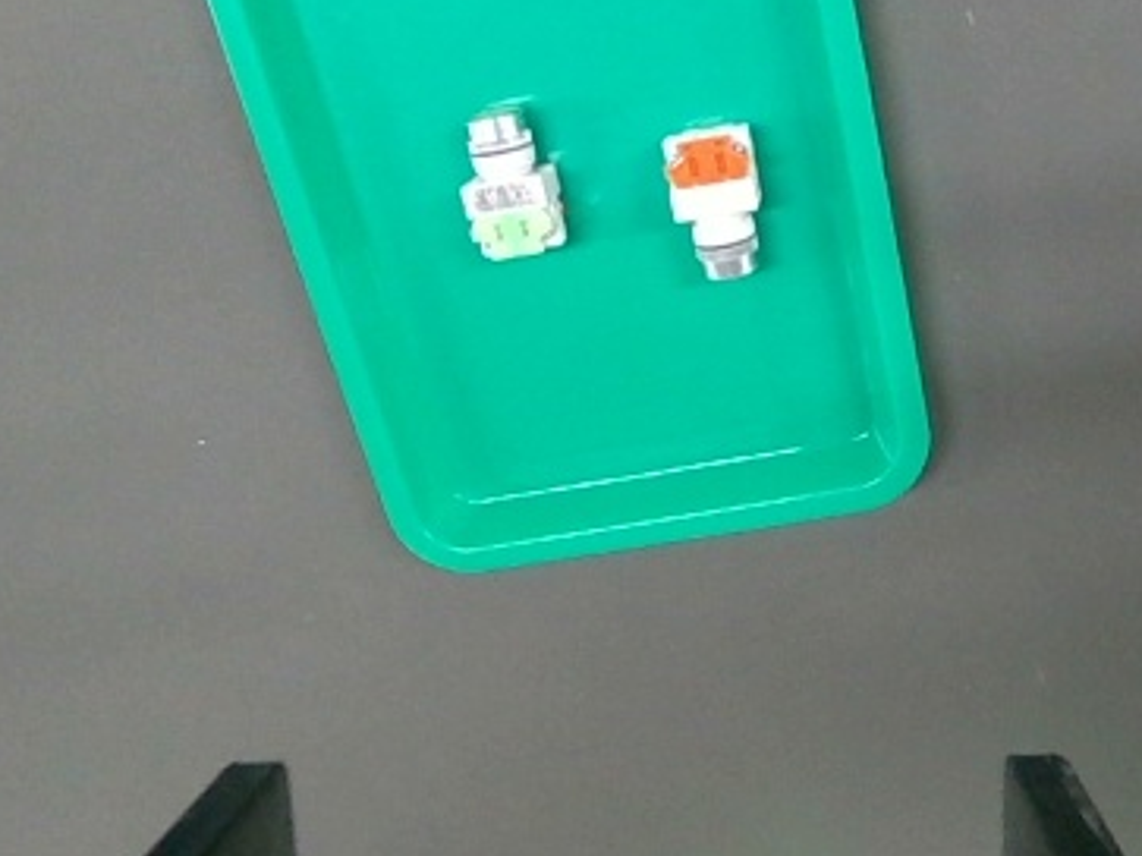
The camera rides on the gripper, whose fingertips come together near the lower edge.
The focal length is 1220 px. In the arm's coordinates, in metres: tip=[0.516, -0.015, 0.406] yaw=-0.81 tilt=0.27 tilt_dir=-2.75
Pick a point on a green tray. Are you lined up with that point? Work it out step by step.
Green tray: at (816, 114)
Where the gripper would land: (794, 215)
Error right in the picture: about 0.010 m
Error up in the picture: about 0.045 m
Picture right, in the arm's axes = (cos(yaw), sin(yaw)) = (cos(-0.81), sin(-0.81)) = (0.689, -0.724)
Picture up, in the arm's axes = (-sin(yaw), cos(yaw)) = (0.724, 0.689)
Move = error right * picture right + error up * picture up = 0.010 * (0.689, -0.724) + 0.045 * (0.724, 0.689) = (0.039, 0.024) m
New position = tip + move = (0.516, -0.015) + (0.039, 0.024) = (0.555, 0.009) m
Length of the move = sqrt(0.039^2 + 0.024^2) = 0.046 m
Lined up (within 0.02 m)? 0.046 >= 0.02, so no
